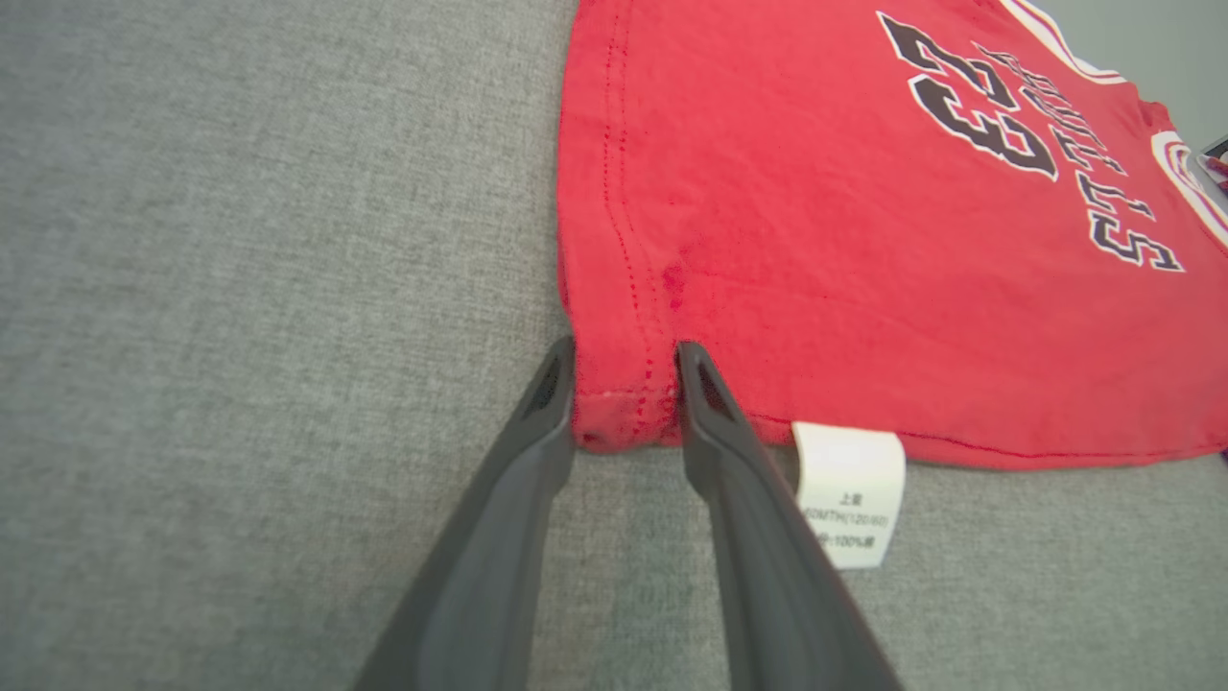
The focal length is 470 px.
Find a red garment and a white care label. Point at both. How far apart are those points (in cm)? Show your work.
Red garment: pixel (880, 202), depth ≈ 14.5 cm
White care label: pixel (850, 488), depth ≈ 9.6 cm
Gap across the image ≈ 8.1 cm
Depth gap = 14.5 - 9.6 = 4.9 cm
Total distance = √(gap across the image² + depth gap²) = √(8.1² + 4.9²) = 9.5 cm
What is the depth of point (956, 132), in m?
0.18
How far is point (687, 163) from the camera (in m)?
0.13
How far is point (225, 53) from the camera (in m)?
0.10
